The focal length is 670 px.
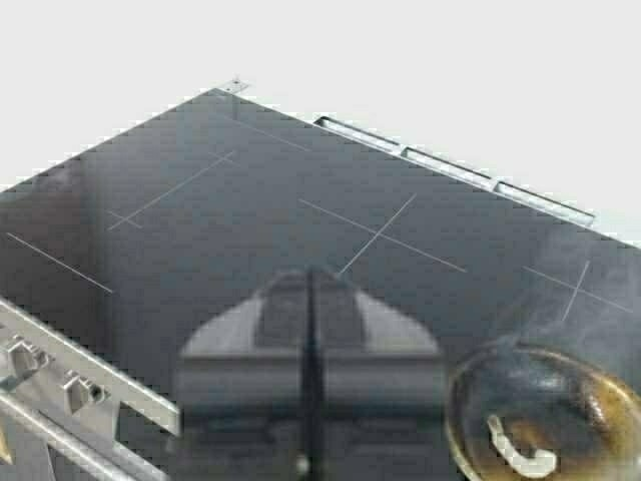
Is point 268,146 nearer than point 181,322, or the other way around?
point 181,322

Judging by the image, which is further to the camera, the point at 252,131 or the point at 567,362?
the point at 252,131

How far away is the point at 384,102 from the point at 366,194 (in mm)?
166

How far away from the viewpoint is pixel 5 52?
0.877 meters

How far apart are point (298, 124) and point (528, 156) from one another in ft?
1.044

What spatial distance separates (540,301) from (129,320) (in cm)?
42.7

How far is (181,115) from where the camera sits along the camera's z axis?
0.931 m

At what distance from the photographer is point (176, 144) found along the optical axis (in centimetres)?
87.3

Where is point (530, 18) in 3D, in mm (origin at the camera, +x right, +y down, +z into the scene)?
(240, -280, 771)

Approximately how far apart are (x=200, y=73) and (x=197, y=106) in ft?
0.354

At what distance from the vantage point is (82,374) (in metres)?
0.620

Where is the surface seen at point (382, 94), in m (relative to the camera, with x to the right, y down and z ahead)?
(0.082, -0.228, 0.918)

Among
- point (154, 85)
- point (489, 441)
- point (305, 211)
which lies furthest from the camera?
point (154, 85)

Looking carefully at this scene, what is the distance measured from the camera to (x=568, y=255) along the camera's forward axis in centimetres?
78.9

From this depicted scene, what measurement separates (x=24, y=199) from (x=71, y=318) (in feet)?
0.664

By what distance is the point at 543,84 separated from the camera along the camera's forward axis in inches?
31.76

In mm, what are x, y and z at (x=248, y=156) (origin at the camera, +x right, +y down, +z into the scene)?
(-97, -135, 870)

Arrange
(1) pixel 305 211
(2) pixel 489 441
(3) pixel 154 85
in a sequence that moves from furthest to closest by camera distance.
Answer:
(3) pixel 154 85
(1) pixel 305 211
(2) pixel 489 441

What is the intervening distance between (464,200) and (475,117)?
0.114 metres

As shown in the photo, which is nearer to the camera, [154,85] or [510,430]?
[510,430]

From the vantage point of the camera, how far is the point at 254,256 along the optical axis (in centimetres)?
72.0

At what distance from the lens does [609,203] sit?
0.849 m

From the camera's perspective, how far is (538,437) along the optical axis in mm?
586
